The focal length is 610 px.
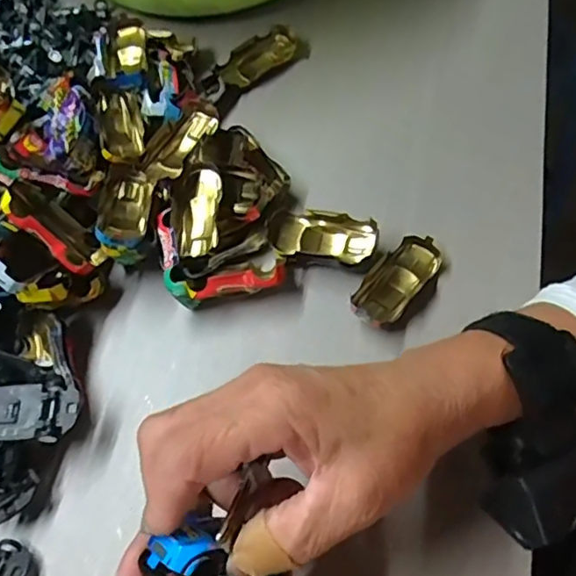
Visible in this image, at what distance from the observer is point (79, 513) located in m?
0.320

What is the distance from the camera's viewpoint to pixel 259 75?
1.472ft

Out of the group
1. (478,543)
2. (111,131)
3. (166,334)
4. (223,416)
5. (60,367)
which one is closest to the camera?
(223,416)

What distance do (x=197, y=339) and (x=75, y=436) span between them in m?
0.085

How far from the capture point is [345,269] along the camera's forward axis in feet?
1.186

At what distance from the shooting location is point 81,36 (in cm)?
48.1

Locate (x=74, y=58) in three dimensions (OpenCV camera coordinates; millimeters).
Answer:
(-165, -177, 473)

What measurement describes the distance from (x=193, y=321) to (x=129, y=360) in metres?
0.043

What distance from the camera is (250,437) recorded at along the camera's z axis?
214 mm

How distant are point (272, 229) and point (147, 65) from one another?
146mm

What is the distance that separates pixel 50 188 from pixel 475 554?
0.304 m

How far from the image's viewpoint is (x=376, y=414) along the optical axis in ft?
0.748

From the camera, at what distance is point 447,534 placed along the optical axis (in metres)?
0.292

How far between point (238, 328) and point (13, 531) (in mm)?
158

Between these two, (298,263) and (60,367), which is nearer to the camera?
(60,367)

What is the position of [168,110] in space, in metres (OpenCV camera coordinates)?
(-0.077, -0.115, 0.395)

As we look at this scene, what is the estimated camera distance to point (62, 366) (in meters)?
0.331

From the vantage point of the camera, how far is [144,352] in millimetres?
358

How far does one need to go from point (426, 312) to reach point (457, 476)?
0.320ft

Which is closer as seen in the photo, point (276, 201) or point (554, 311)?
point (554, 311)

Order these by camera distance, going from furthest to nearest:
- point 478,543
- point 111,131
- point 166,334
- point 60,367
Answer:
point 111,131, point 166,334, point 60,367, point 478,543

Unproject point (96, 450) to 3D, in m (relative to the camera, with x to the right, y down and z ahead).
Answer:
(-0.105, 0.089, 0.335)

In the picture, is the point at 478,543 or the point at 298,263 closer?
the point at 478,543
